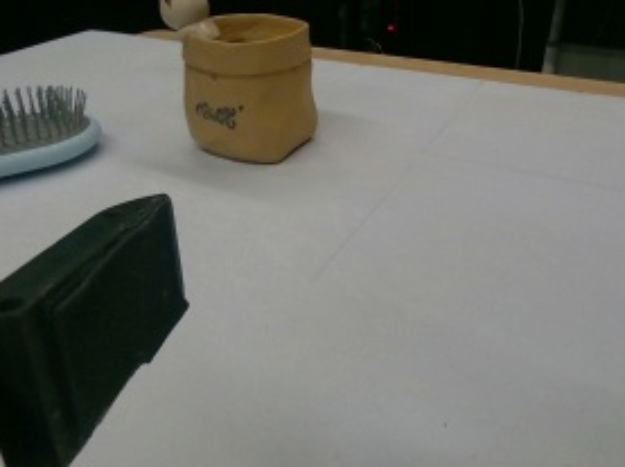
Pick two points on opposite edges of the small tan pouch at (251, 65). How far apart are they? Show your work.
Real span ≈ 7.9 cm
Edge pixels: (184, 82), (309, 52)
Apparent span = √((309 - 184)² + (82 - 52)²) = 129 px
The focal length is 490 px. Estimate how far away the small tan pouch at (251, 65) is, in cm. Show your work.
Distance = focal length × real span / apparent span = 490 × 7.9 / 129 = 30.0 cm
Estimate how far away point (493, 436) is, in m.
0.154
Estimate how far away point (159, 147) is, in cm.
33.3
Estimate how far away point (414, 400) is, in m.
0.165
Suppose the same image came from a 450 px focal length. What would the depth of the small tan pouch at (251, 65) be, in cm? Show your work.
Distance = focal length × real span / apparent span = 450 × 7.9 / 129 = 27.6 cm
